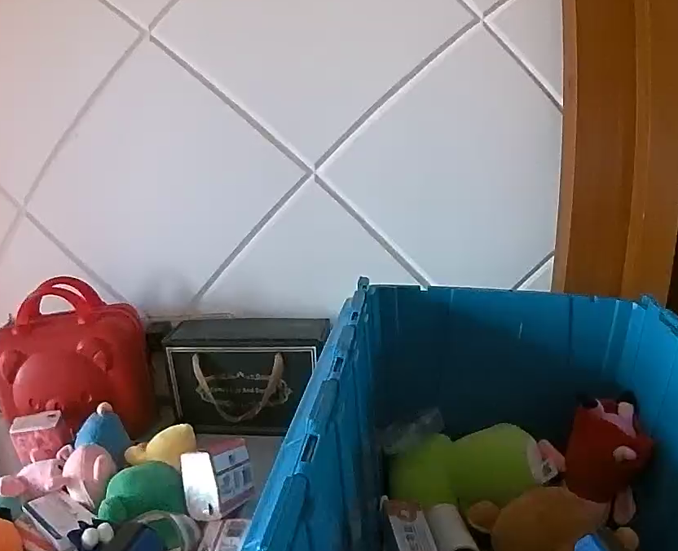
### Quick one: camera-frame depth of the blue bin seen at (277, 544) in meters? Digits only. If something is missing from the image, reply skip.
0.199

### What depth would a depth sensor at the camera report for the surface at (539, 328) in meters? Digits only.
0.619

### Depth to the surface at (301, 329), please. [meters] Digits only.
0.829

